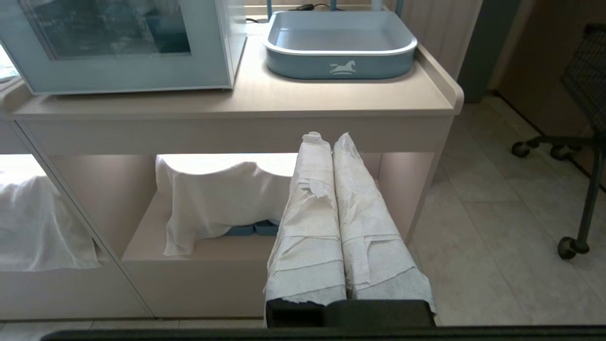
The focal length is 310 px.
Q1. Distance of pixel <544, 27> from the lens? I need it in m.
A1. I'd say 1.974 m.

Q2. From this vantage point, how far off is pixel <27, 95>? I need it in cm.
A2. Pixel <27, 95> sits about 59.5 cm away.

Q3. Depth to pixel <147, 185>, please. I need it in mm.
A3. Somewhere near 1039 mm.

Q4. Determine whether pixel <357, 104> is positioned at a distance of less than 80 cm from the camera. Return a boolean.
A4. true

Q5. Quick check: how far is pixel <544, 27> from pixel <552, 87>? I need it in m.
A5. That's roughly 0.399 m.

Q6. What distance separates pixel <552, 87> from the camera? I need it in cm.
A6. Its depth is about 194.7 cm.

